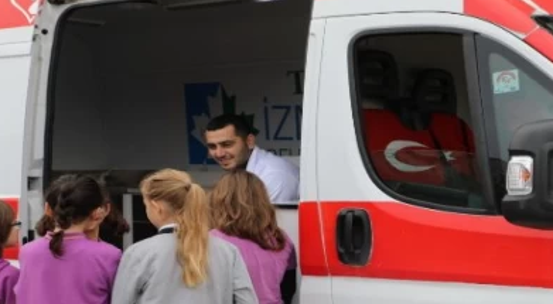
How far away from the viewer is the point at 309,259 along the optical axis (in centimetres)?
491

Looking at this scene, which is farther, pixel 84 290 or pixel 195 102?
pixel 195 102

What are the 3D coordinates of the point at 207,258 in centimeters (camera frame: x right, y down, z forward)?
(-28, 42, 461)

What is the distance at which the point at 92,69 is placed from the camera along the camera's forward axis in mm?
8474

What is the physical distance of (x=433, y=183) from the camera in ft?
15.2

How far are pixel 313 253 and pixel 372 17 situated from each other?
1.01m

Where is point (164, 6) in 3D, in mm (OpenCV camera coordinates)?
(-716, -935, 7433)

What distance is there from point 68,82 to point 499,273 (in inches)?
184

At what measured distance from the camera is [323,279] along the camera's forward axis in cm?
488

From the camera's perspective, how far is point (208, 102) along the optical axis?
8.69 meters

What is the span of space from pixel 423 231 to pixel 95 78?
4.45 meters

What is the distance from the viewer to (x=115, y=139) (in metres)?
8.62

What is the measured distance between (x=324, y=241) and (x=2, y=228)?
54.4 inches

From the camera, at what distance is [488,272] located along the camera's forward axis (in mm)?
4425

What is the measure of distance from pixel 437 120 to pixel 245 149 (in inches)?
66.9

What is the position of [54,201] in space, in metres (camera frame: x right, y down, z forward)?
(-0.89, 0.20, 4.60)

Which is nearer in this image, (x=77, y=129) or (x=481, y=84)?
(x=481, y=84)

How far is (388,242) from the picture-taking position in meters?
4.67

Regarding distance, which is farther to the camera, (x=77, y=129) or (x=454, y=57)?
(x=77, y=129)

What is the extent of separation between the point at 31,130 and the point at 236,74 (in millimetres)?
2957

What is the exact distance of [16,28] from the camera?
5.93 meters
